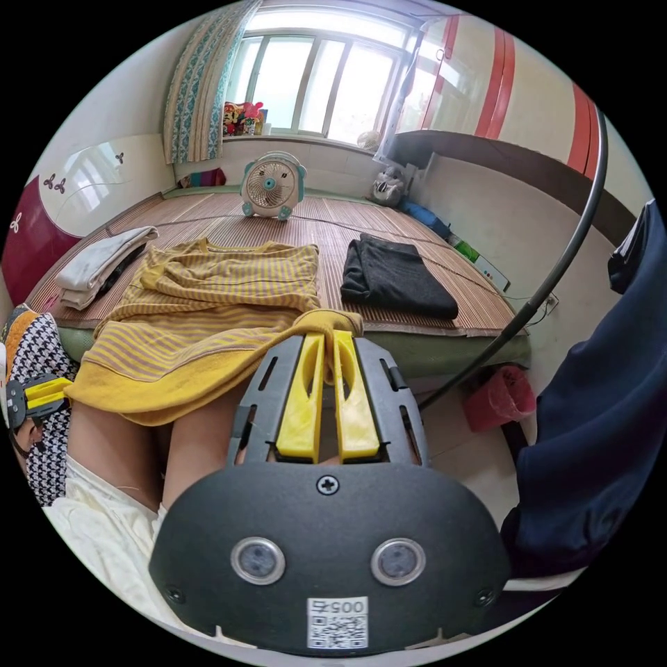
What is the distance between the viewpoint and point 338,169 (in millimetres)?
1471

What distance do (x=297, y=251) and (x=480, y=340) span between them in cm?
68.9

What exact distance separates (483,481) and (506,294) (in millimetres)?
1136

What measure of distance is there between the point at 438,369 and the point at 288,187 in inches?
38.84

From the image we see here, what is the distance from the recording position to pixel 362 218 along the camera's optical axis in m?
1.099

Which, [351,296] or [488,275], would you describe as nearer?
[351,296]

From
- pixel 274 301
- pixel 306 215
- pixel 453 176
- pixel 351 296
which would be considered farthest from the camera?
pixel 453 176

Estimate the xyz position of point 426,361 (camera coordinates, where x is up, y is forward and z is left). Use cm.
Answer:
(-7.0, 50.8, -25.1)

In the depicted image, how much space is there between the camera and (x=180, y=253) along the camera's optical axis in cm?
49.6

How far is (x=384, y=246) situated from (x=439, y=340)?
1.314 feet

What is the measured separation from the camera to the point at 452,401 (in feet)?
3.364

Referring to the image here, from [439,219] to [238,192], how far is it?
1632 mm

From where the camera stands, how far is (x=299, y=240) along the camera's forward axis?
0.708 meters

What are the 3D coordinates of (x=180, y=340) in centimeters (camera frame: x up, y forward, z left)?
(-0.9, 33.8, 33.3)

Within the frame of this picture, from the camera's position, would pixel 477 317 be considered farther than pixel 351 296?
Yes

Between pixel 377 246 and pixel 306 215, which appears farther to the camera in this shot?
pixel 306 215

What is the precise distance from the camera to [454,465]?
766mm

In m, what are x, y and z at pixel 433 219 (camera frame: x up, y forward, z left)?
(0.930, 1.274, -0.776)

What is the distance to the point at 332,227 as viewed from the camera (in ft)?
2.807

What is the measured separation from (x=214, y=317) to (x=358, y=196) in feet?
6.312

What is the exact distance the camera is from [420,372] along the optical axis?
0.516 metres

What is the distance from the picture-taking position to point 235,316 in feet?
1.326

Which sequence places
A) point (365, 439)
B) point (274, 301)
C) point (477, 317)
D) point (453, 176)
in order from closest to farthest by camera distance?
point (365, 439), point (274, 301), point (477, 317), point (453, 176)
